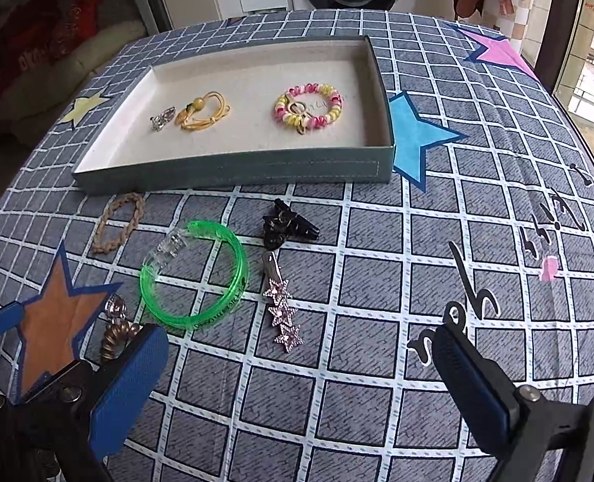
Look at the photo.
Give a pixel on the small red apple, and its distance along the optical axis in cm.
I can't spot any small red apple.
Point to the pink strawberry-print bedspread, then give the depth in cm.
I can't see the pink strawberry-print bedspread here.
Say the depth of the star hair clip.
17.9 cm
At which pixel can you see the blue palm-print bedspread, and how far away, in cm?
The camera can't see the blue palm-print bedspread from here.
depth of the grey checked cloth at (409, 246)
19.6 cm
